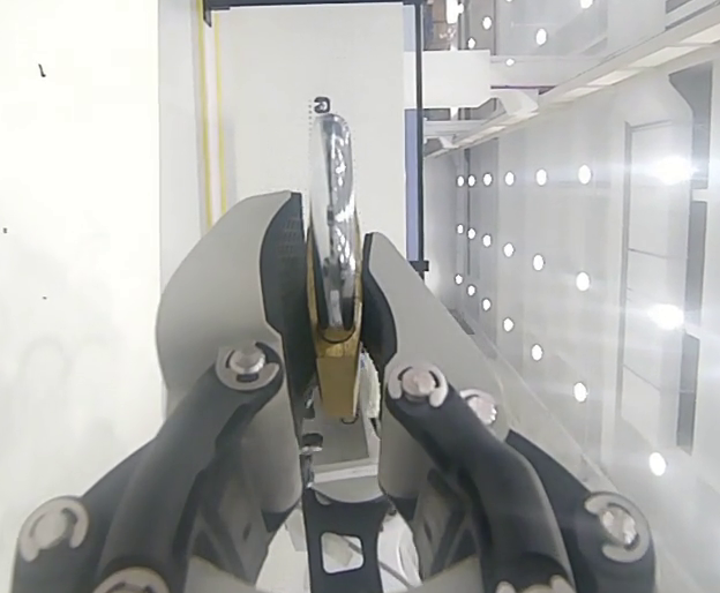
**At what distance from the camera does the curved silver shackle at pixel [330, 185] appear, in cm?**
around 10.7 cm

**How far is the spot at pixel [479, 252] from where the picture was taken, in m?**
around 7.273 m

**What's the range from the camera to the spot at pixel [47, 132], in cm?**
around 31.6 cm

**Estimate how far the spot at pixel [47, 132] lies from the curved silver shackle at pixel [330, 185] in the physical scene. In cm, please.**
around 28.8 cm

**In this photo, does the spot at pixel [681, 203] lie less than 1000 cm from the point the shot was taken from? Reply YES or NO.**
YES

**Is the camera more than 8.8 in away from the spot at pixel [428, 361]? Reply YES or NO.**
NO

